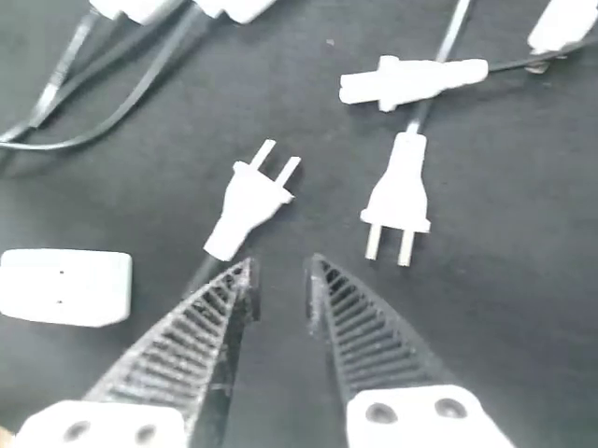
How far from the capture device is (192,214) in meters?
0.187

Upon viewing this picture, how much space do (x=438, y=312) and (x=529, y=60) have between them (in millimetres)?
102

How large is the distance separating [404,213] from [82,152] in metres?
0.148

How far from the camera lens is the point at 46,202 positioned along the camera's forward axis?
0.658ft

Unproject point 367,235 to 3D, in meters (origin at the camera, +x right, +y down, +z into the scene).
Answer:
(0.030, 0.007, 0.173)

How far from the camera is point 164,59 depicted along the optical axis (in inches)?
7.68

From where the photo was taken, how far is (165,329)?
9.6cm

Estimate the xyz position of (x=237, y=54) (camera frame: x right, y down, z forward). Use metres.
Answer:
(-0.025, -0.073, 0.189)

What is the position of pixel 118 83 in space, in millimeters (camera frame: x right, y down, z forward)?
(-82, -62, 199)

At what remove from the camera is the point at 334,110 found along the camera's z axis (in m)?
0.180

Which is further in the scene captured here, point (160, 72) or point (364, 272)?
point (160, 72)

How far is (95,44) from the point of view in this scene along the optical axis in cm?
20.2

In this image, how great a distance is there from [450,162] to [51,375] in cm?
19.6

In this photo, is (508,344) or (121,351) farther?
(121,351)

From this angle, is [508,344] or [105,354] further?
[105,354]

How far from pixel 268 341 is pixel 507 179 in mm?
115

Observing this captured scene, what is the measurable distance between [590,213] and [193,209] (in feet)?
0.517

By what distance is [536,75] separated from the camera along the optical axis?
0.167 m

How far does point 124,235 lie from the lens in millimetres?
192

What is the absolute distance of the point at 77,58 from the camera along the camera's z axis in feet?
0.667

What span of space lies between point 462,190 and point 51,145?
185 millimetres
